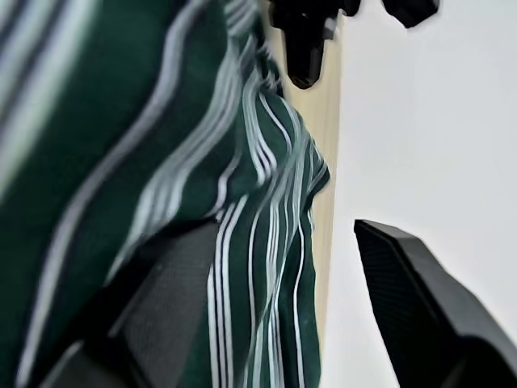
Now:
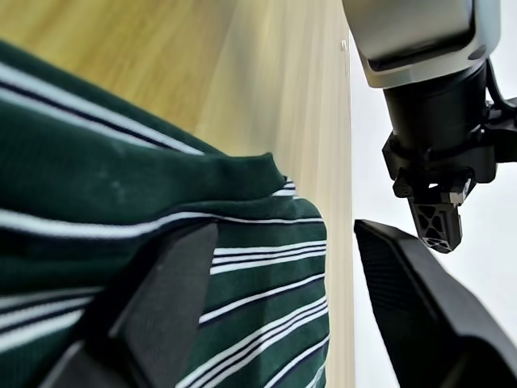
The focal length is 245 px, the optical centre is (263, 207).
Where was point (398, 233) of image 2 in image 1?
on the gripper
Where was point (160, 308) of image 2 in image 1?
on the gripper
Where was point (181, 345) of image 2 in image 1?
on the gripper
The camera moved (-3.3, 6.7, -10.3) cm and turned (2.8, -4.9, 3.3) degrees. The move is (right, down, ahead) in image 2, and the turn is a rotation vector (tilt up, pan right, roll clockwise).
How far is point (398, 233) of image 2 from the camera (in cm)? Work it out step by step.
In image 1: it moves with the camera, so can't triangulate
Depth ≈ 7.5 cm
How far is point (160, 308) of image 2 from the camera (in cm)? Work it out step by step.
In image 1: it moves with the camera, so can't triangulate
Depth ≈ 6.5 cm
